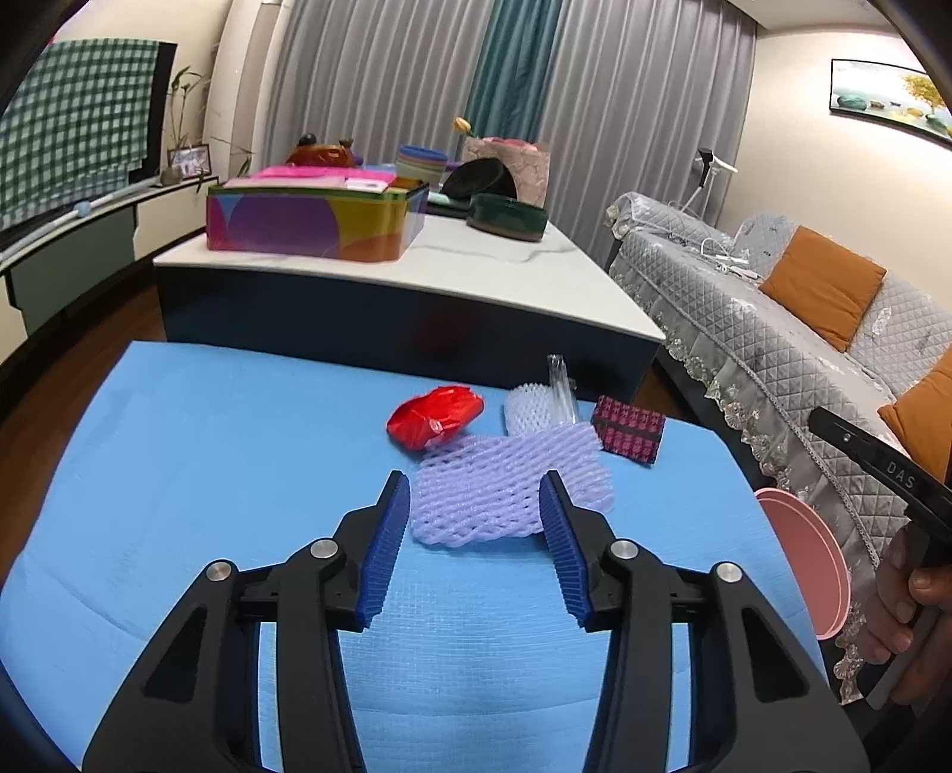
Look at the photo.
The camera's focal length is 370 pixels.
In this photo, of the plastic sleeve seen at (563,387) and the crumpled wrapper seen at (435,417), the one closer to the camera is the crumpled wrapper.
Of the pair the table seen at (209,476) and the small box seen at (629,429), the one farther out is the small box.
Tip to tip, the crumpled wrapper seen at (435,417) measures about 8 cm.
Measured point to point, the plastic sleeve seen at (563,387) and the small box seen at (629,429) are 8 cm apart.
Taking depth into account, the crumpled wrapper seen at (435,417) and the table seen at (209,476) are 18 cm apart.
